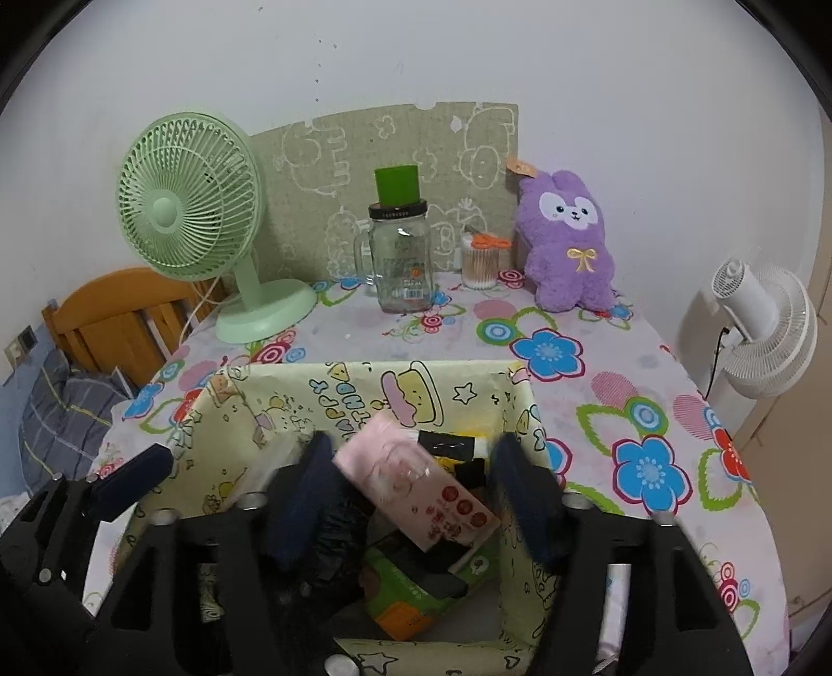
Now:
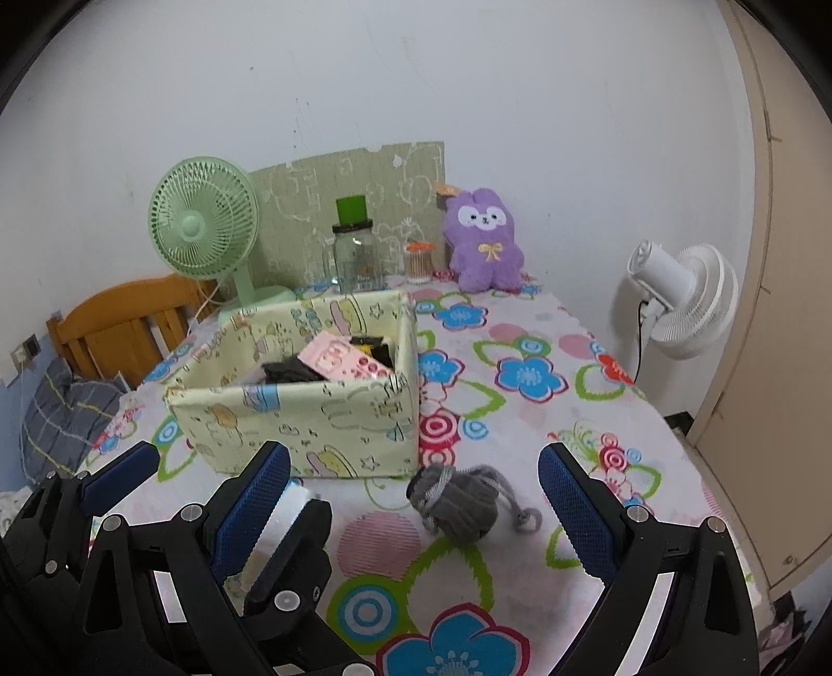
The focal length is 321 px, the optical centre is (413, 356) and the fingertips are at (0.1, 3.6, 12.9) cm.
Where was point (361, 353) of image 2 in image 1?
[446, 475]
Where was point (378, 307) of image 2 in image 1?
[470, 389]
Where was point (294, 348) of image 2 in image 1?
[318, 431]
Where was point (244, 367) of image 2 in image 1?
[241, 459]
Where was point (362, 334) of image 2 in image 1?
[436, 426]
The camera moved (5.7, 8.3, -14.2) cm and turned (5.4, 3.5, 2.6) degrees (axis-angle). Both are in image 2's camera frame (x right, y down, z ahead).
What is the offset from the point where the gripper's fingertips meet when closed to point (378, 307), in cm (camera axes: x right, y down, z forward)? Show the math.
Match in image 1: (470, 389)
Lens distortion: small
Corrected for the turn = (470, 389) rotated by (-5.4, -3.5, -2.6) degrees = (453, 417)
Disparity in y = 417 - 307 = 110 px
Pixels from centre = 417 - 356 = 61 px
Depth = (focal length * move down - pixels from centre * move ahead) / disparity = (321 * 8.3 - 61 * (-14.2)) / 110 = (2664.3 - (-866.2)) / 110 = 3530.5 / 110 = 32.1 cm
Right of the camera = (x - centre x) * depth / focal length = (378 - 413) * 32.1 / 321 = -3.5 cm
Down from the camera = (y - centre y) * depth / focal length = (307 - 356) * 32.1 / 321 = -4.9 cm
Offset = (right, down, depth) - fingertips = (-3.5, -4.9, 32.1) - (0.1, 3.6, 12.9) = (-3.6, -8.5, 19.2) cm
Between the fingers? no
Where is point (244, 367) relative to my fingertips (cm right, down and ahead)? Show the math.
Match in image 1: (241, 459)
Lens distortion: too large to triangulate
Depth ~ 31.3 cm
Right of the camera ~ -18.3 cm
Down from the camera ~ 1.2 cm
Offset = (right, down, depth) - fingertips = (-18.3, 1.2, 31.3) - (0.1, 3.6, 12.9) = (-18.4, -2.4, 18.4) cm
Between the fingers? no
